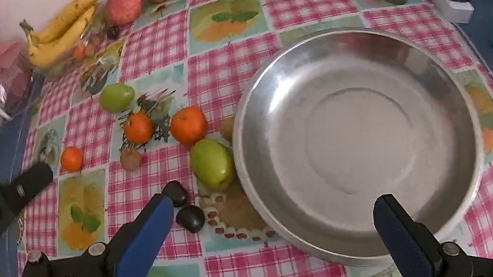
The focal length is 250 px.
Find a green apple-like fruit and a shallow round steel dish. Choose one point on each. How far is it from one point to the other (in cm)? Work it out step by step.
Green apple-like fruit: at (212, 163), depth ≈ 20.7 cm
Shallow round steel dish: at (350, 117), depth ≈ 24.0 cm
Gap across the image ≈ 13.5 cm
Depth gap = 24.0 - 20.7 = 3.3 cm
Straight-line distance = √(gap across the image² + depth gap²) = √(13.5² + 3.3²) = 13.9 cm
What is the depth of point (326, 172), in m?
0.220
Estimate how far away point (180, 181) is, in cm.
24.0
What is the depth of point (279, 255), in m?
0.194
